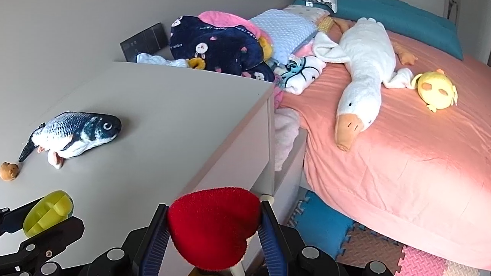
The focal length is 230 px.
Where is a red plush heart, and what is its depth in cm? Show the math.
Location: (212, 224)
Endpoints: (170, 235), (259, 224)
Span in the image = sqrt((259 - 170)**2 + (235 - 224)**2) = 90 px
Real span ~ 4.1 cm
Distance from the camera = focal length * real span / span in the image = 230 * 4.1 / 90 = 10.5 cm
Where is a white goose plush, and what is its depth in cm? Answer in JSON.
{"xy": [364, 48], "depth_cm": 71.2}
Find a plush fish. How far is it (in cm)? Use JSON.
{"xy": [72, 133], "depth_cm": 29.9}
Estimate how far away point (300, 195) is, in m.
1.010
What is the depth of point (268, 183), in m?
0.540
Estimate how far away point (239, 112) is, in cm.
32.2
